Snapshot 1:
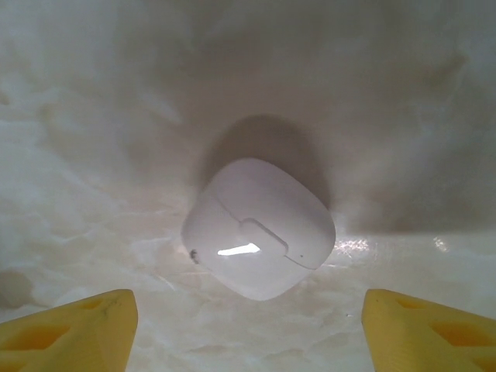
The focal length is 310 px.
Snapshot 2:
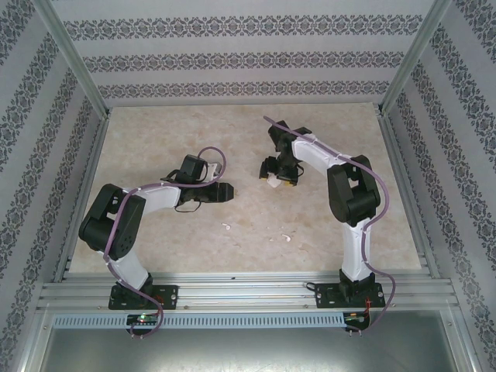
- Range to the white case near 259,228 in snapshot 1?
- 91 millimeters
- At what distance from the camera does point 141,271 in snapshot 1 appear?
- 139 millimeters
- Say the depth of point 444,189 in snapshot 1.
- 97 millimeters
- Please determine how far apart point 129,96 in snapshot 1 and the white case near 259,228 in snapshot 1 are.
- 65 millimeters
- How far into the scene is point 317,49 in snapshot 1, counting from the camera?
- 88 millimeters
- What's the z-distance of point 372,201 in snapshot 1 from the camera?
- 104 millimeters
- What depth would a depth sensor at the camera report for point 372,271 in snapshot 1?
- 115 millimeters
